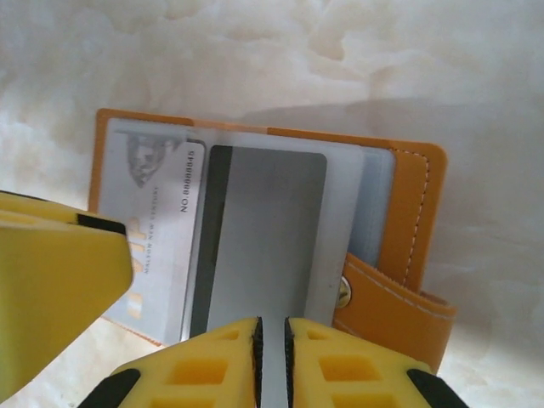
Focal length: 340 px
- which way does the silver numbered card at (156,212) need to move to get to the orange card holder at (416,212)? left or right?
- right
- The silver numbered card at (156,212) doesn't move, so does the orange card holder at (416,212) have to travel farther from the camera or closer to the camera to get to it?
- farther
